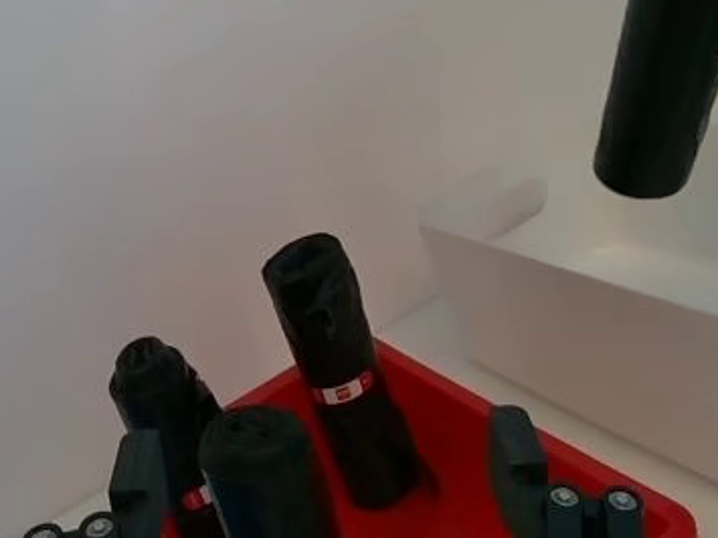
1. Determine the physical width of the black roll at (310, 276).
3.8 centimetres
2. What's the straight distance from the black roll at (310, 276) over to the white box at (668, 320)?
16.9 centimetres
